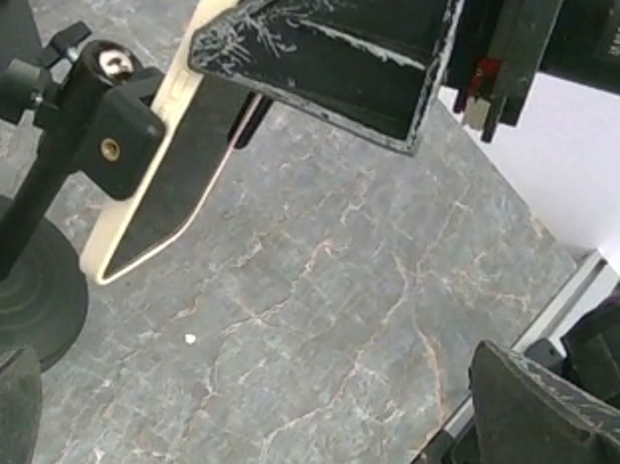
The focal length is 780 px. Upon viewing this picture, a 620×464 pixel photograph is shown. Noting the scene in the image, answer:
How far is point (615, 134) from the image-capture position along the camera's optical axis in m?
0.795

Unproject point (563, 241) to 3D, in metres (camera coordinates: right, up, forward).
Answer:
(0.274, -0.011, 0.865)

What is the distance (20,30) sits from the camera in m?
0.522

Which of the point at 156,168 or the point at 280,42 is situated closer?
the point at 280,42

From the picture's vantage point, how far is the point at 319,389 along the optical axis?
0.509 meters

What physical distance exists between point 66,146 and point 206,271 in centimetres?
20.4

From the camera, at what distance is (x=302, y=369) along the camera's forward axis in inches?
20.03

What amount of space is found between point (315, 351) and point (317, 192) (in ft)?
0.492

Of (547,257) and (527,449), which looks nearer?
(527,449)

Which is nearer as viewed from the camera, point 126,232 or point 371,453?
point 126,232

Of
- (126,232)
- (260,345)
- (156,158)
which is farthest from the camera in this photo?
(260,345)

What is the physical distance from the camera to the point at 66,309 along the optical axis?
419 mm

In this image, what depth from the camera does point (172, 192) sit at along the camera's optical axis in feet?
1.012

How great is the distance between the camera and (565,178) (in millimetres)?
834

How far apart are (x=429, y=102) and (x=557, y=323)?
21.95 inches

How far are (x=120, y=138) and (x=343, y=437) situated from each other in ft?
0.970

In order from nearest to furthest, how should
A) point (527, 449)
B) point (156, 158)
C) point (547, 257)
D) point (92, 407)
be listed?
point (527, 449)
point (156, 158)
point (92, 407)
point (547, 257)

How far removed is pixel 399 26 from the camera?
0.724 ft

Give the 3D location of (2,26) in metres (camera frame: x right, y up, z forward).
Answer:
(-0.205, 0.137, 0.514)

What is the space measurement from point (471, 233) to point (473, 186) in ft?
0.230

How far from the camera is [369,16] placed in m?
0.223

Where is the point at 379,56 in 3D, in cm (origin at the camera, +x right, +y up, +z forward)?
(1.9, 4.9, 22.5)
